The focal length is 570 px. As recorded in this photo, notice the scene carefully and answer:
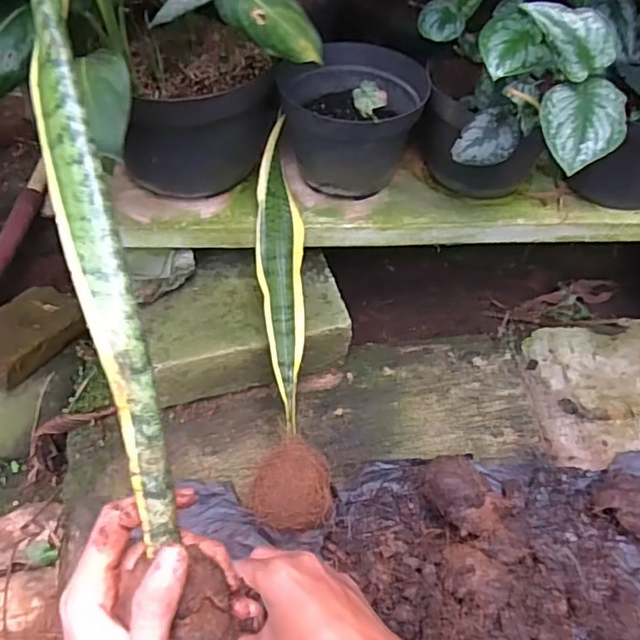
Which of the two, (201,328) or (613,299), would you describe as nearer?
(201,328)

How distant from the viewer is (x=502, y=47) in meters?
0.53

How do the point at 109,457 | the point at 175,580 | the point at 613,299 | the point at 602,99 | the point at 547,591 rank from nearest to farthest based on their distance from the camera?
1. the point at 175,580
2. the point at 602,99
3. the point at 547,591
4. the point at 109,457
5. the point at 613,299

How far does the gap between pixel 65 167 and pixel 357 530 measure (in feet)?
1.53

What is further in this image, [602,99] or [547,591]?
[547,591]

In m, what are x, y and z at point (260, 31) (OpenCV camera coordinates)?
(-0.056, -0.268, 0.529)

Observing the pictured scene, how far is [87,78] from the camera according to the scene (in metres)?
0.41

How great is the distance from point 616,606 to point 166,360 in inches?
20.65

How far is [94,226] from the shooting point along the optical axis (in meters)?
0.28

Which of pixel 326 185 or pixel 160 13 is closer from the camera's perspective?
pixel 160 13

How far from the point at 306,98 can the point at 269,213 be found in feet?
0.58

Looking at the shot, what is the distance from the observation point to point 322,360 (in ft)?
2.29

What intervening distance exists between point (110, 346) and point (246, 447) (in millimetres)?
422

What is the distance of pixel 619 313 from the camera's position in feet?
3.14

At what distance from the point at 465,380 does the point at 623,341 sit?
0.803 feet

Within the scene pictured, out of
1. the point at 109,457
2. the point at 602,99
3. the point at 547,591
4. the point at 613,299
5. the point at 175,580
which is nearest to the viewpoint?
the point at 175,580

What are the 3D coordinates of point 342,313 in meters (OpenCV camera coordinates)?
(0.028, -0.008, 0.705)

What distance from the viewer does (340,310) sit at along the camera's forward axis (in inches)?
27.93

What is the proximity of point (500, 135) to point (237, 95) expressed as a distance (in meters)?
0.28

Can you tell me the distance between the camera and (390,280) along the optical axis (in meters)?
0.95

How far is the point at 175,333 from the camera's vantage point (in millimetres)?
669

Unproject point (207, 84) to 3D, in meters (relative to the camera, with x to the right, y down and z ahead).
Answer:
(-0.129, -0.271, 0.656)

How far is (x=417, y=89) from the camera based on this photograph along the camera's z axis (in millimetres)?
696
